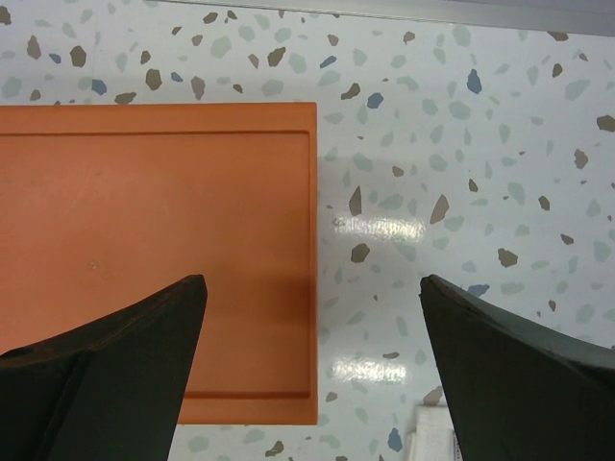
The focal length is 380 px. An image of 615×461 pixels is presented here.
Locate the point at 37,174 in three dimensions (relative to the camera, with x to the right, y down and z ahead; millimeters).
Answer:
(-140, -31, 189)

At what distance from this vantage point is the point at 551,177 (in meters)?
0.335

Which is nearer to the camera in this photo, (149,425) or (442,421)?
(149,425)

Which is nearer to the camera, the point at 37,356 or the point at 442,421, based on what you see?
the point at 37,356

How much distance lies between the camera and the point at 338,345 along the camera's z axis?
13.36 inches

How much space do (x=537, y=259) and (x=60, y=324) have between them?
0.362 meters

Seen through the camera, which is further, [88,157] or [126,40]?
[126,40]

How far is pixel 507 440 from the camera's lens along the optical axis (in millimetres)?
83

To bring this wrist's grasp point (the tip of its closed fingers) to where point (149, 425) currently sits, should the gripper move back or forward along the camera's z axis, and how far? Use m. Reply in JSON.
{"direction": "back", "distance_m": 0.051}

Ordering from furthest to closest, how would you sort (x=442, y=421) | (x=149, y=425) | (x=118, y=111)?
(x=442, y=421) > (x=118, y=111) > (x=149, y=425)

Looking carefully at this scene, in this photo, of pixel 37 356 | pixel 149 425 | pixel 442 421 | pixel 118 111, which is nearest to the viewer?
pixel 37 356

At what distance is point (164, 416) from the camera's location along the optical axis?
10.9cm

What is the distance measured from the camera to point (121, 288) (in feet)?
0.634

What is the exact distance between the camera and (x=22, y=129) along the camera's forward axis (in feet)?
0.615

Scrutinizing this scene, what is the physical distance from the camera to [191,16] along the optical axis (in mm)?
334

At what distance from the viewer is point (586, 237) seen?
33.6 centimetres

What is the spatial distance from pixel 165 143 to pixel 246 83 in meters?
0.171

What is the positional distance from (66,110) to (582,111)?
39.5cm

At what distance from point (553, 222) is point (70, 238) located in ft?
1.209

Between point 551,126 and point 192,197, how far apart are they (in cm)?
31.8

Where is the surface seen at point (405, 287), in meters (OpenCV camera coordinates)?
(0.080, 0.046, 0.338)

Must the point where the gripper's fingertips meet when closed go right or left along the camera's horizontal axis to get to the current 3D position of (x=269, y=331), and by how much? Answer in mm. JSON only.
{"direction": "left", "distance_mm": 22}

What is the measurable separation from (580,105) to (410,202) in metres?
0.175

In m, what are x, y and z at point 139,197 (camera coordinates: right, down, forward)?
(-0.089, -0.020, 0.190)

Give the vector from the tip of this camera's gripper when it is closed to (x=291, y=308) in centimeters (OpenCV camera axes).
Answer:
(-1.1, 1.9, 4.3)

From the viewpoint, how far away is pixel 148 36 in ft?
1.097

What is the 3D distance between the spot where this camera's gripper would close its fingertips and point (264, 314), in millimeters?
54
